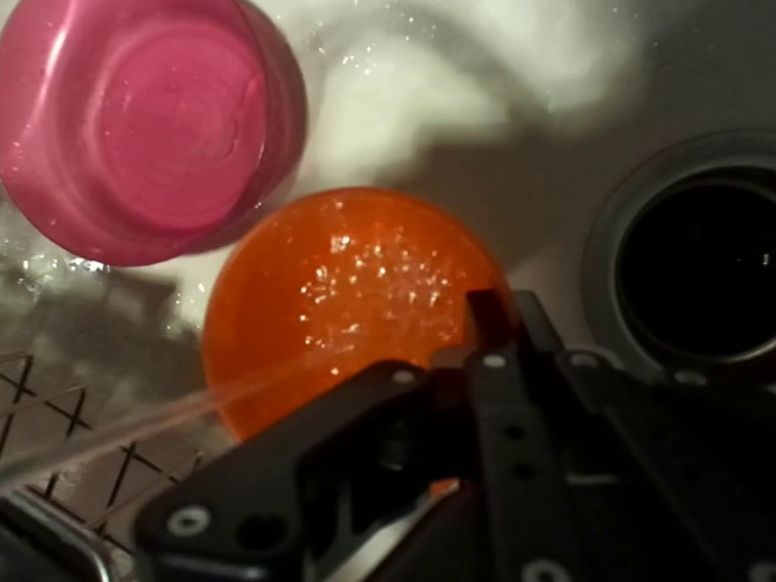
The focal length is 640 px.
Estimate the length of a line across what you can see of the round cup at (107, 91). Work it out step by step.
Physical span ≈ 12.2 cm
Edge pixels: (5, 22), (265, 198)
Apparent span = √((265 - 5)² + (198 - 22)²) = 314 px
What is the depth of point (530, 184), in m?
0.264
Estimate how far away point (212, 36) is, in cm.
28.3
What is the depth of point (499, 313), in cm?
15.3
